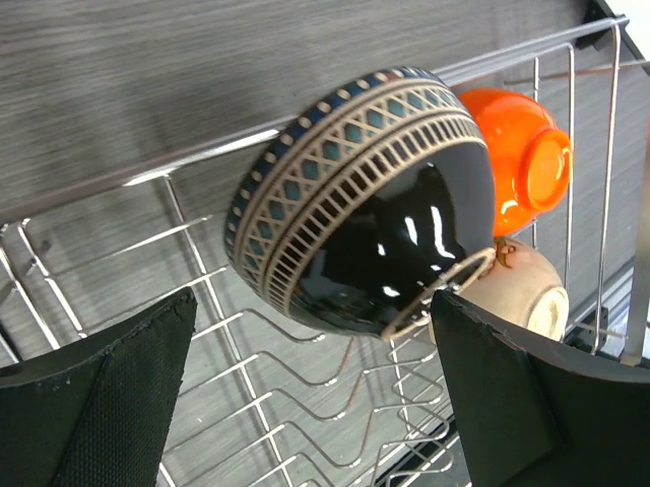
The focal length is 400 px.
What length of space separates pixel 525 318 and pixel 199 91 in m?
0.260

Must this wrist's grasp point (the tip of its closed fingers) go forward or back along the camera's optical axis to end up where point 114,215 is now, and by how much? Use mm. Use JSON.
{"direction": "forward", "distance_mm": 53}

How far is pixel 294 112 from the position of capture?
0.242 metres

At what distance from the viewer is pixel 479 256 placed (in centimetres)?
14.6

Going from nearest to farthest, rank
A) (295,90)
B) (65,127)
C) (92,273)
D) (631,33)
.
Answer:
(65,127), (92,273), (295,90), (631,33)

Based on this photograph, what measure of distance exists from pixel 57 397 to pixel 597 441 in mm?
91

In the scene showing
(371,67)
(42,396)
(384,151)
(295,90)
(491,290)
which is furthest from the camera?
(491,290)

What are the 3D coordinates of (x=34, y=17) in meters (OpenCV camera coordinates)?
(-0.124, -0.097, 0.168)

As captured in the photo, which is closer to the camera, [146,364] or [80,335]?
[146,364]

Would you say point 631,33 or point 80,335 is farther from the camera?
point 631,33

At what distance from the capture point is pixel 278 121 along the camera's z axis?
23.4 cm

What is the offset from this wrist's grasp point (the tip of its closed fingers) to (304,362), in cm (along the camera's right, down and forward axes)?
(-1.3, 6.8, 14.4)

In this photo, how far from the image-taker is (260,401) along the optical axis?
260 millimetres

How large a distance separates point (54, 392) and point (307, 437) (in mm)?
276

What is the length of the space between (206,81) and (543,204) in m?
0.224

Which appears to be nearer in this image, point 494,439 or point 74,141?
point 494,439

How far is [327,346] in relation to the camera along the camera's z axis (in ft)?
0.991

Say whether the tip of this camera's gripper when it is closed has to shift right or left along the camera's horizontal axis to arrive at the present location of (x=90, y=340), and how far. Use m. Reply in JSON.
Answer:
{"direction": "left", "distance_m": 0.053}

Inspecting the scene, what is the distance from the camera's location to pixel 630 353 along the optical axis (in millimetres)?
373

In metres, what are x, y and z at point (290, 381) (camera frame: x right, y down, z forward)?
(-0.026, 0.100, 0.291)

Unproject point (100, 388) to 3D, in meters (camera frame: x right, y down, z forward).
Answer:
(-0.047, 0.029, 0.081)

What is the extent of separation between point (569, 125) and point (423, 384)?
0.986 feet

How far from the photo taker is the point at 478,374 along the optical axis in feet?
0.350

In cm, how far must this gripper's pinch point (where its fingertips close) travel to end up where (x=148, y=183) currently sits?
11.9

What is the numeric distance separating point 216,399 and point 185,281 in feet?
0.281

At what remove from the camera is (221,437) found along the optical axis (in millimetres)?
269

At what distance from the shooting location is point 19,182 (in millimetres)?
178
